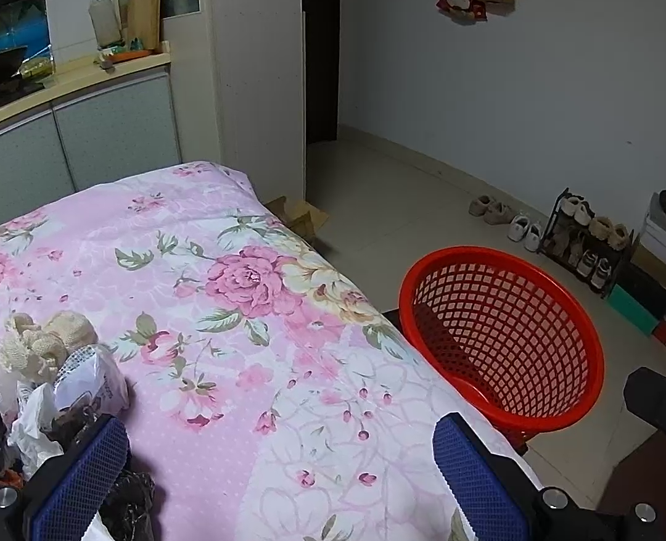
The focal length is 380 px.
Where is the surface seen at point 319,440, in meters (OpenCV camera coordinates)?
(-0.006, 0.092, 0.193)

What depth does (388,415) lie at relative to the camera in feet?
0.68

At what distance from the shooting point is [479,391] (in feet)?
1.48

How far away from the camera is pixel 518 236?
1.64 metres

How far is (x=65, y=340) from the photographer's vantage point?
183mm

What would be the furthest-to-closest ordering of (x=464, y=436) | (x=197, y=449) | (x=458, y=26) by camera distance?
(x=458, y=26)
(x=197, y=449)
(x=464, y=436)

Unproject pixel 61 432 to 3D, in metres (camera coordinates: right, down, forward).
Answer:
(-0.132, 0.078, 0.140)

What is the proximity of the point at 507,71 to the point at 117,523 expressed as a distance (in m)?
2.04

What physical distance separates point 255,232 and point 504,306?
281 millimetres

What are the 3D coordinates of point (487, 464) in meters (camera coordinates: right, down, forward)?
(0.039, 0.045, 0.078)

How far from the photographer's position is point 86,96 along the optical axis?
2.775 feet

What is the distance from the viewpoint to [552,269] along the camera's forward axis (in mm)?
1515

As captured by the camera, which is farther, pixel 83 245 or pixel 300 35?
pixel 300 35

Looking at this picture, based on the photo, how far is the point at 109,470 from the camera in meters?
0.08

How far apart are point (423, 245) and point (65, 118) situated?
138.2 centimetres

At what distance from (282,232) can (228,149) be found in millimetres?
780

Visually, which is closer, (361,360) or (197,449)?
(197,449)

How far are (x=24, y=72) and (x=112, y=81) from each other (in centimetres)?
55.9

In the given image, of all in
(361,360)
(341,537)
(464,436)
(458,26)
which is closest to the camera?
(464,436)

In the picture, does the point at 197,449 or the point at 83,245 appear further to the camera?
the point at 83,245

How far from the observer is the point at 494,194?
6.242 feet

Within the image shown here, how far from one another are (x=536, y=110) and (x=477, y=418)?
1.83 meters

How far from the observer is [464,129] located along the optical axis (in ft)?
6.19
